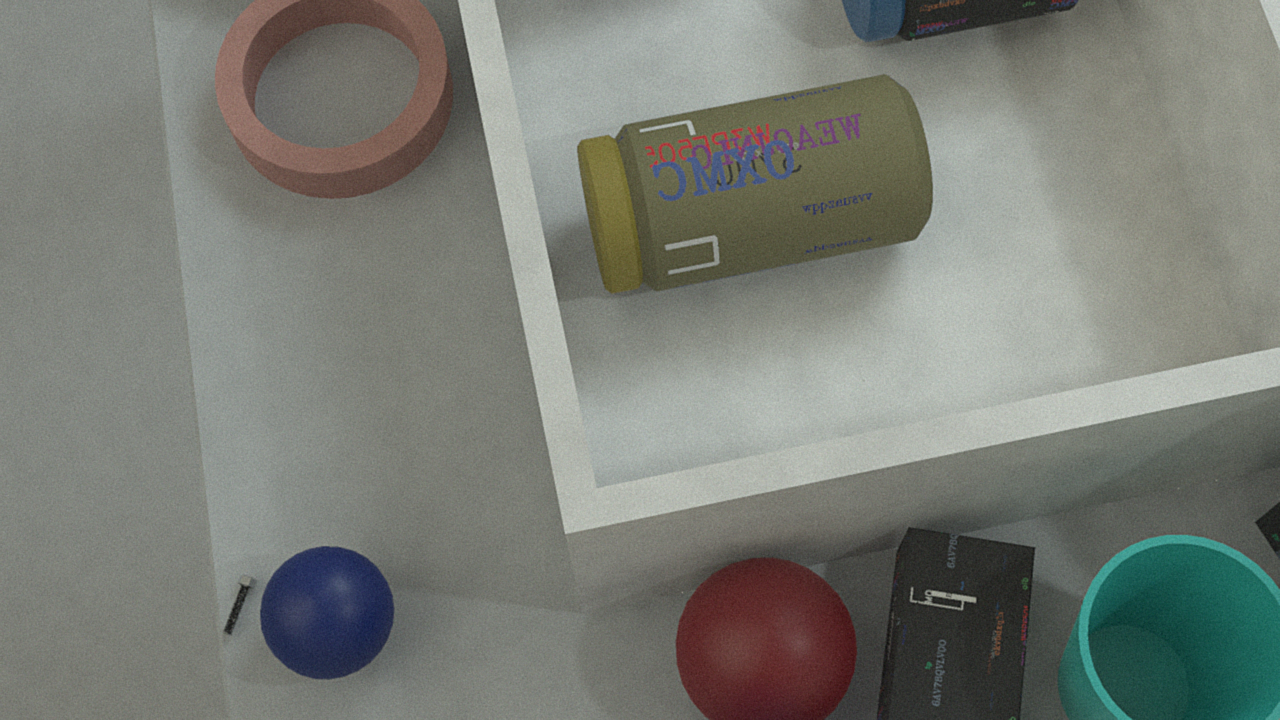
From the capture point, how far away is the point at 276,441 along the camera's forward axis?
2.275 ft

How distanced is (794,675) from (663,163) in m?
0.201

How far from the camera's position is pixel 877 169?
65.9 centimetres

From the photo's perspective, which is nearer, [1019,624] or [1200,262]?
[1019,624]

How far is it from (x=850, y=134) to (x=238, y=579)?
0.297m

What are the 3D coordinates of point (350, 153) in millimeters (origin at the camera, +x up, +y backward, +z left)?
(87, -713, 121)

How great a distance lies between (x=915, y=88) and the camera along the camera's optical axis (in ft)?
2.440

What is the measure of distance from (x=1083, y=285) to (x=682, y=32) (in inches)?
8.15

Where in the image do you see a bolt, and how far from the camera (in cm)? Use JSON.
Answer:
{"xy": [239, 601], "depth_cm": 66.5}

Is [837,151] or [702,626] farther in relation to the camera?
[837,151]

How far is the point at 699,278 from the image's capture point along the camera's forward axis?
67.8 centimetres

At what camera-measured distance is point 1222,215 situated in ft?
2.270

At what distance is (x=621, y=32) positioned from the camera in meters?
0.756

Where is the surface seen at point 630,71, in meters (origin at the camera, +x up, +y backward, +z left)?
(0.127, -0.749, 0.004)

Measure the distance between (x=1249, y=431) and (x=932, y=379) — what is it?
0.424ft

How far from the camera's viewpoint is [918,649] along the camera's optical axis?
24.44 inches

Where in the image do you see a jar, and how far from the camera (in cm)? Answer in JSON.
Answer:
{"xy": [757, 185], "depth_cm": 65.6}

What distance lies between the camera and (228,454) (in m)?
0.692

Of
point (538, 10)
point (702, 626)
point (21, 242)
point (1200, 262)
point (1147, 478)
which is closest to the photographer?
point (702, 626)
